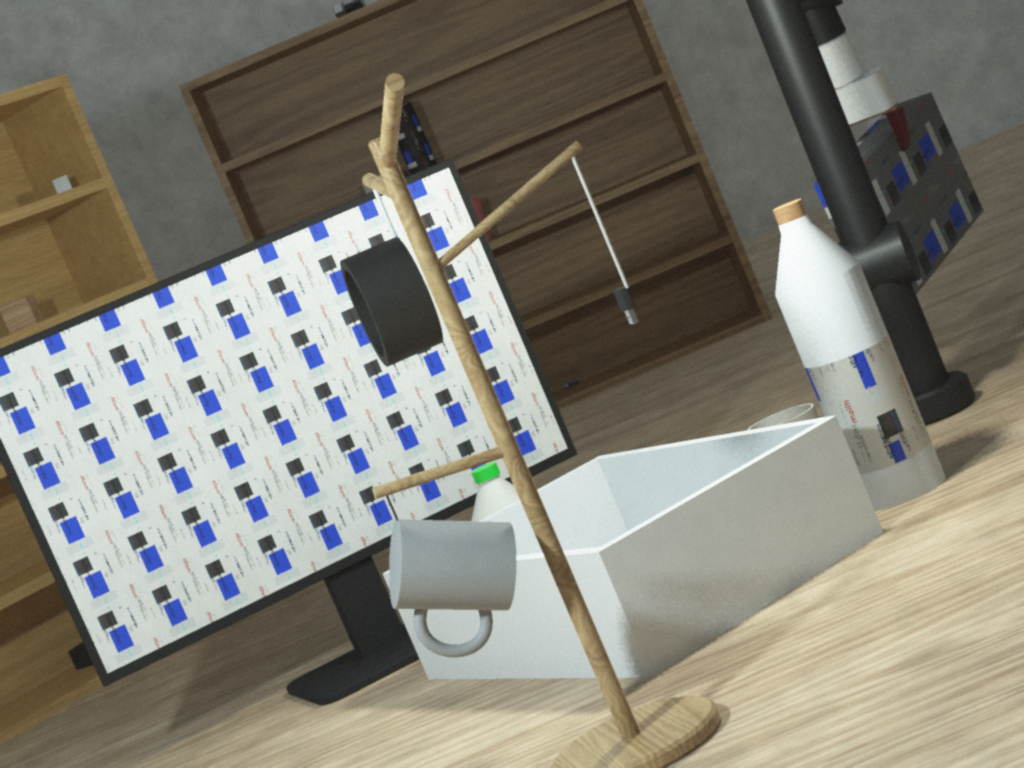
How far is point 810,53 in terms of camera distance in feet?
7.60

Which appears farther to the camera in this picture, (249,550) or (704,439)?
(249,550)

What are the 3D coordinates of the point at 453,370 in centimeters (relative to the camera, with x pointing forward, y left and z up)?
(236.1, 6.6, 1.5)

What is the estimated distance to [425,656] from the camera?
6.973 feet

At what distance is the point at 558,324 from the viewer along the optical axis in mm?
3908

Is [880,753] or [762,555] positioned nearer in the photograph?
[880,753]

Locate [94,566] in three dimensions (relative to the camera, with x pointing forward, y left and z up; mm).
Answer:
(2206, 443, -194)

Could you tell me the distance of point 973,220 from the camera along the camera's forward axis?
279.5 cm

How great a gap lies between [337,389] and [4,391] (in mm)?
362

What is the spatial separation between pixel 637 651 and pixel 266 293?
2.290ft

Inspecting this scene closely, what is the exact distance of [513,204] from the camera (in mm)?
1581

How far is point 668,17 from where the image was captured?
547.9 cm

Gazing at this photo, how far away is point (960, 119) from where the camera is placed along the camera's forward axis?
5526mm

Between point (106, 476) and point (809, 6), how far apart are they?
107.4cm

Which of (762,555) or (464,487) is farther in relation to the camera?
(464,487)

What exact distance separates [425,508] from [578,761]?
767 millimetres

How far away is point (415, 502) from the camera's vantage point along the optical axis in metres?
2.34

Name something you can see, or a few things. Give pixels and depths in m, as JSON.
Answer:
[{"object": "monitor", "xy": [259, 438], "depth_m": 2.276}]
